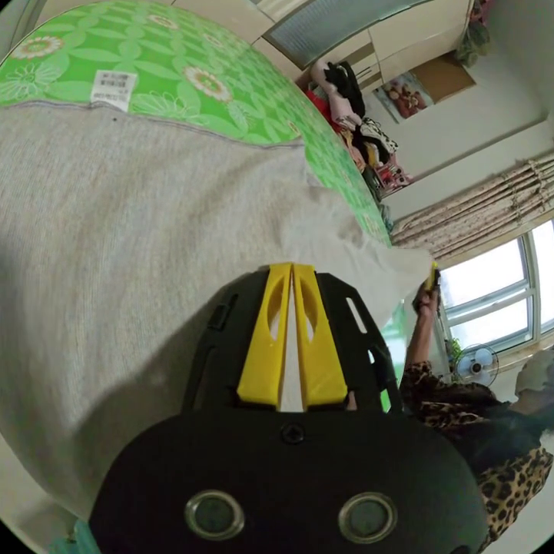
point column 227, row 159 camera depth: 8.1 inches.
point column 157, row 406 depth (from camera): 4.2 inches.
more distant: point column 366, row 213 or point column 313, row 86: Point column 313, row 86.
